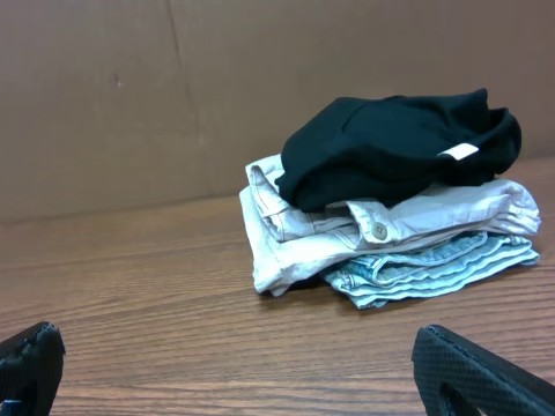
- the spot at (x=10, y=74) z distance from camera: 526 mm.
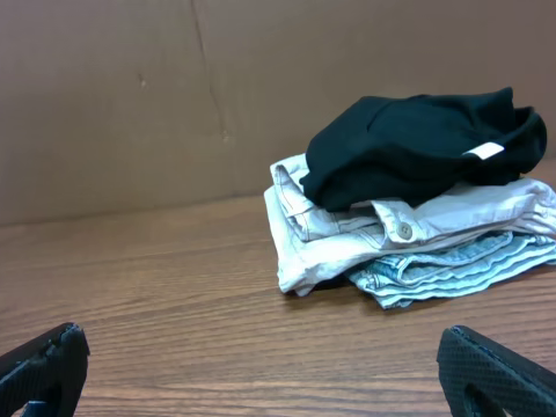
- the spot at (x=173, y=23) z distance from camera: 511 mm.
